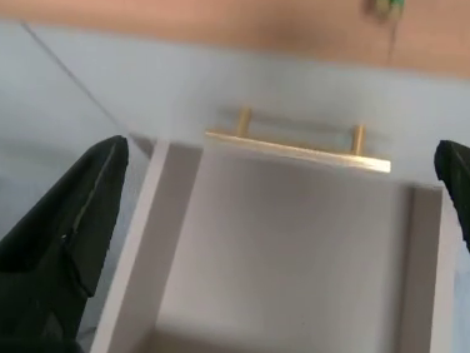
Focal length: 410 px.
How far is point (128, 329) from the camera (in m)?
0.460
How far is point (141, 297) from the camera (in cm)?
48.0
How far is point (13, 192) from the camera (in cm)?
99.5
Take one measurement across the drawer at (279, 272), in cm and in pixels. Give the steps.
Real span ≈ 33.3 cm
Opposite edges: (121, 257), (453, 289)
Apparent span = √((453 − 121)² + (289 − 257)²) = 334 px
